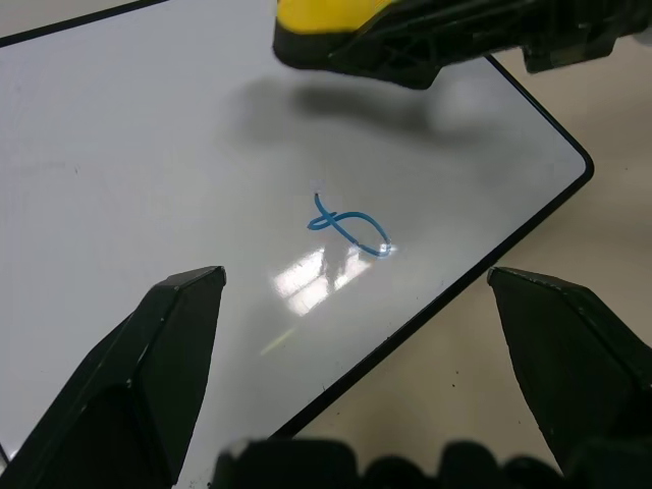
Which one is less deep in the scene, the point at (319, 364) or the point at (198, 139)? point at (319, 364)
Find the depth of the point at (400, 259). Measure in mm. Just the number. 166
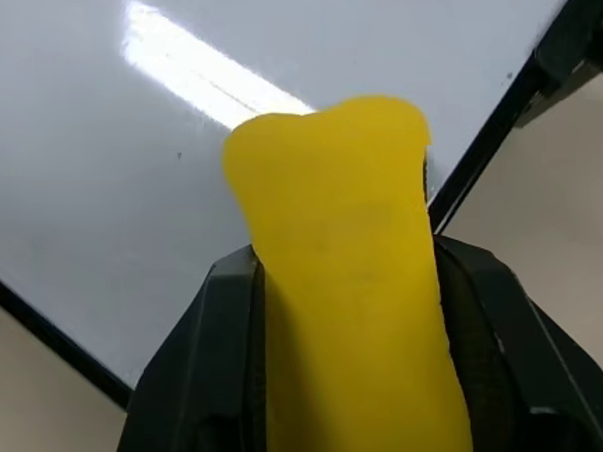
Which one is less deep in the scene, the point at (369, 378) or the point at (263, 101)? point at (369, 378)
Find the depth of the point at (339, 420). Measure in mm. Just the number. 82
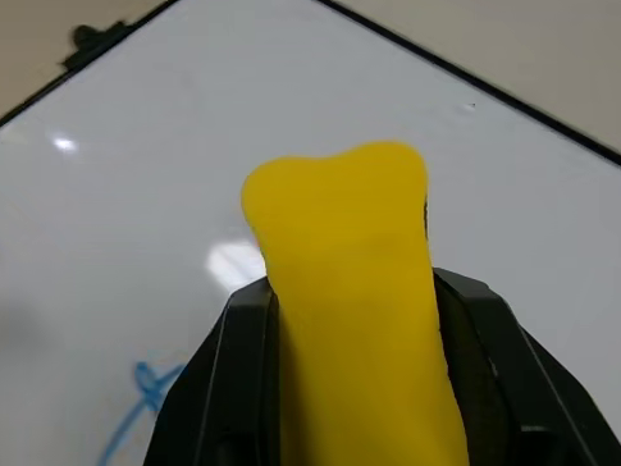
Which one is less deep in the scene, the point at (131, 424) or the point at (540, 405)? point at (540, 405)
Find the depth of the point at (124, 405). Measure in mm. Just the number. 136
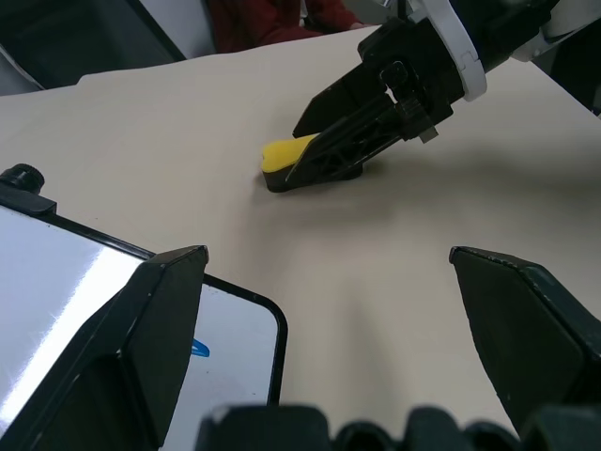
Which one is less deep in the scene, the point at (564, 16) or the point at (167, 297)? point at (167, 297)
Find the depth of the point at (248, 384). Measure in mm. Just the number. 121
